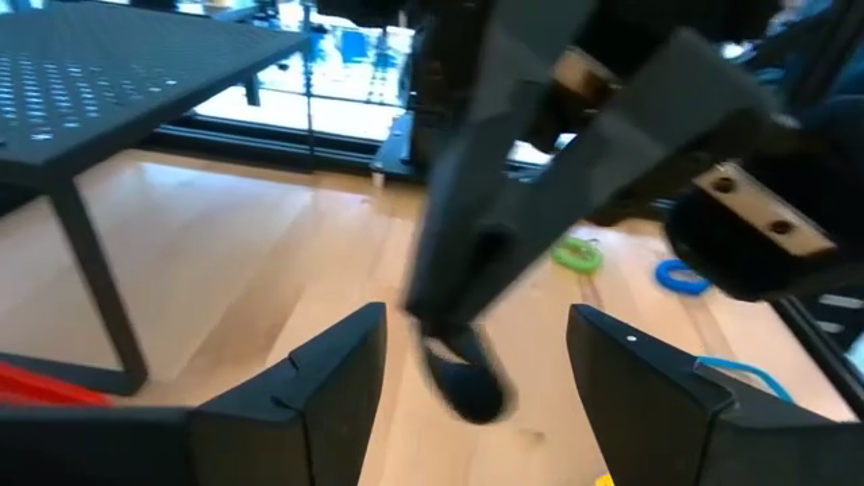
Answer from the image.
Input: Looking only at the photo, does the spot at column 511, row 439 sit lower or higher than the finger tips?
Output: lower
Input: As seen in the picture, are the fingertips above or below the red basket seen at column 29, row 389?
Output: above
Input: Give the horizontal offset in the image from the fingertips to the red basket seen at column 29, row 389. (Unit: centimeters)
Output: 20.1 centimeters to the left
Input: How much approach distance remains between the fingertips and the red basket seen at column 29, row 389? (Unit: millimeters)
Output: roughly 71 millimeters
